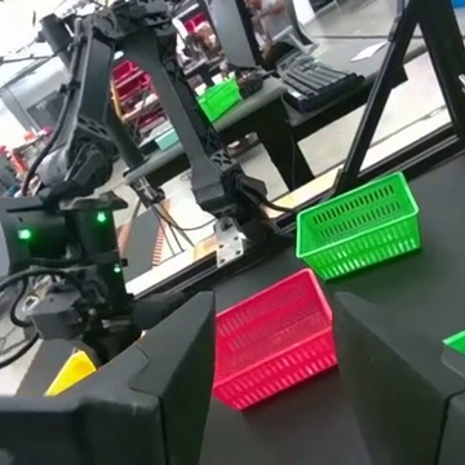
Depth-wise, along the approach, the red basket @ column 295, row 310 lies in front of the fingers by 0.359 meters.
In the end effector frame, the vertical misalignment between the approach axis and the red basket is 0.207 meters down.
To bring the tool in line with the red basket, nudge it right.
